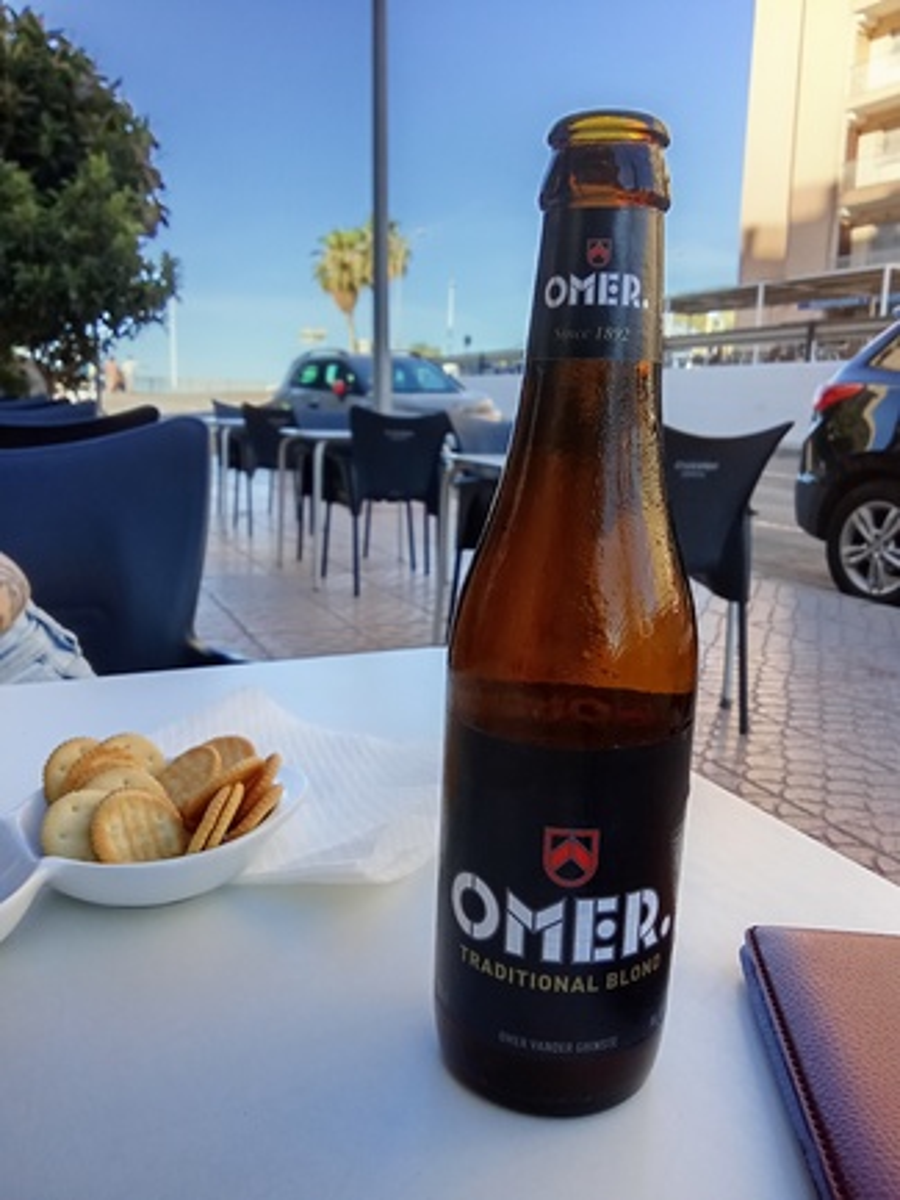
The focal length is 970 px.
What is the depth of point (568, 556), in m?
0.21
